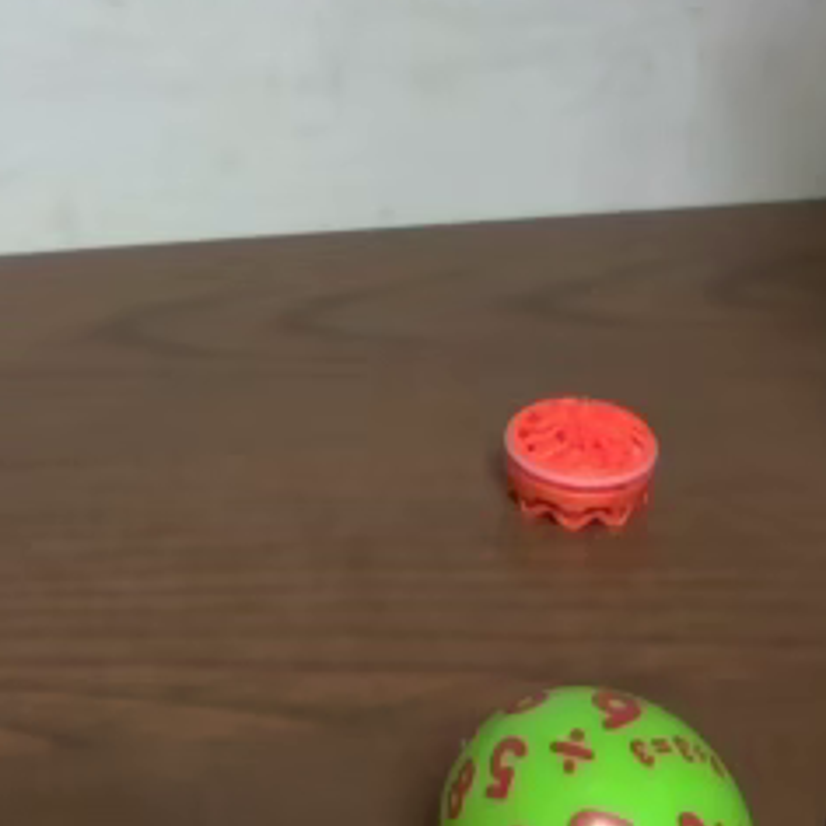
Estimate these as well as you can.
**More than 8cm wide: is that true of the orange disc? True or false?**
False

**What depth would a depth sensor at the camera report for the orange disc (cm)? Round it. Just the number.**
39

